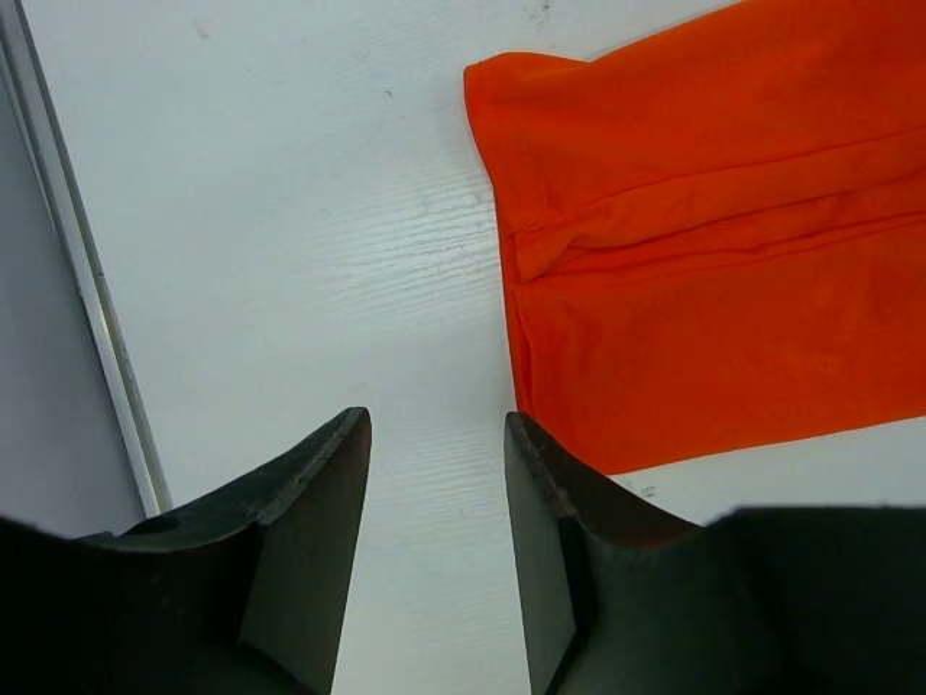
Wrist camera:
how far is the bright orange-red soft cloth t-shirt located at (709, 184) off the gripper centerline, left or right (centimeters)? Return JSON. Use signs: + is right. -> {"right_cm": 13.1}
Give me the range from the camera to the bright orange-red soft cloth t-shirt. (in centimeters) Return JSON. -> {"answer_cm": 28.0}
